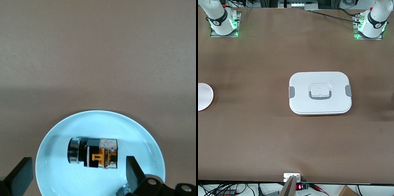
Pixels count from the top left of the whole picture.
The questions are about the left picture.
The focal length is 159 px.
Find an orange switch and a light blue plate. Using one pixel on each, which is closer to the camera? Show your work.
Orange switch: at (93, 152), depth: about 20.4 cm
Light blue plate: at (50, 157), depth: about 24.4 cm
Compare the depths: 20.4 < 24.4
Closer: orange switch
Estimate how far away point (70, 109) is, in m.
0.238
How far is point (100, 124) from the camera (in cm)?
23.3
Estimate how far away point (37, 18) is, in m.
0.227
